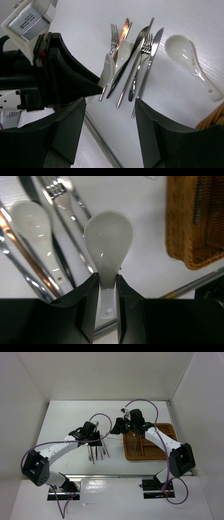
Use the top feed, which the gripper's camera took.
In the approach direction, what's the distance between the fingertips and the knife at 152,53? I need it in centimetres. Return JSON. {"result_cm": 16.4}
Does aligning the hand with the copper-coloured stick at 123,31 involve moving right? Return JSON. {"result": true}
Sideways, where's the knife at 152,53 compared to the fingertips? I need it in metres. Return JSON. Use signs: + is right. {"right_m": 0.087}
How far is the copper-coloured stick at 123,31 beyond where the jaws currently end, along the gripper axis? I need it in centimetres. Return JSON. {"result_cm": 24.7}
